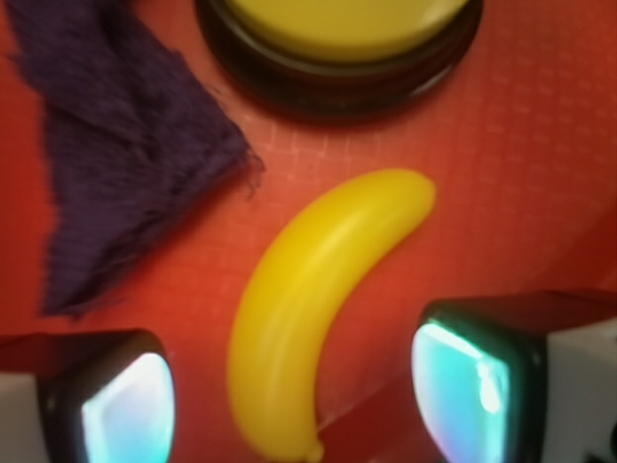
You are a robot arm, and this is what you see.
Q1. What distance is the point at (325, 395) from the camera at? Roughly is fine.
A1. Roughly 101 millimeters

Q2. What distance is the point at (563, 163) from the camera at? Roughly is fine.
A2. Roughly 101 millimeters

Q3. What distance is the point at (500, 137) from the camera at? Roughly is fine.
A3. Roughly 102 millimeters

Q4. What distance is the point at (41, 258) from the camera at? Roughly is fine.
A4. Roughly 103 millimeters

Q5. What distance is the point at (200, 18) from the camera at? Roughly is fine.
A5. Roughly 88 millimeters

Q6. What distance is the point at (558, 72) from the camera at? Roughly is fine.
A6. Roughly 101 millimeters

